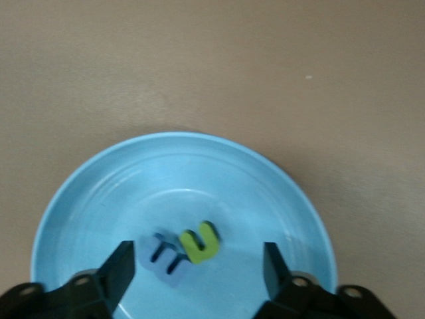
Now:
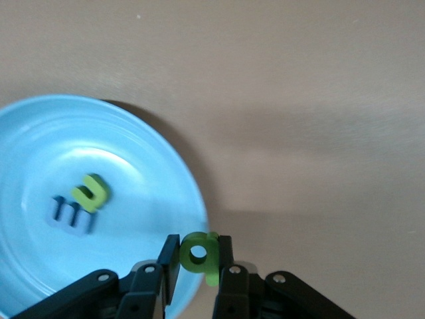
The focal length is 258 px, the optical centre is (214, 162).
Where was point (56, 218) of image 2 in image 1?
[153, 259]
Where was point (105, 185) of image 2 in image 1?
[218, 235]
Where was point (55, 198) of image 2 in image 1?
[156, 236]
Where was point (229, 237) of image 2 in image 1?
on the gripper
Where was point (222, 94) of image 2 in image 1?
[368, 175]
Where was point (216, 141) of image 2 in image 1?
[347, 221]
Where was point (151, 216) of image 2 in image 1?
[258, 284]
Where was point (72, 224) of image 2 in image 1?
[169, 272]
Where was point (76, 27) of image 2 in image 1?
[239, 67]
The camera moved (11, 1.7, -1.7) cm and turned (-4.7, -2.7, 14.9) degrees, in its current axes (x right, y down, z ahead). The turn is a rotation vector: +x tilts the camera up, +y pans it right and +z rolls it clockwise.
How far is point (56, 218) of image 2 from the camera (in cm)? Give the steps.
In image 1: (153, 259)
Lens distortion: small
Without the rotation = (153, 259) rotated by (4.7, 2.7, -14.9) degrees = (190, 245)
Disparity in x = 190 - 56 = 134 px
Pixels from centre = 190 - 214 = -24 px
Depth = (focal length * move right - pixels from centre * move ahead) / disparity = (258 * 11 - (-24) * (-1.7)) / 134 = (2838 - 40.8) / 134 = 2797.2 / 134 = 20.9 cm
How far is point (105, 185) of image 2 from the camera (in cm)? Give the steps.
In image 1: (218, 235)
Lens distortion: small
Without the rotation = (218, 235) rotated by (4.7, 2.7, -14.9) degrees = (246, 208)
Disparity in x = 246 - 105 = 141 px
Pixels from centre = 246 - 214 = 32 px
Depth = (focal length * move right - pixels from centre * move ahead) / disparity = (258 * 11 - 32 * (-1.7)) / 141 = (2838 - (-54.4)) / 141 = 2892.4 / 141 = 20.5 cm
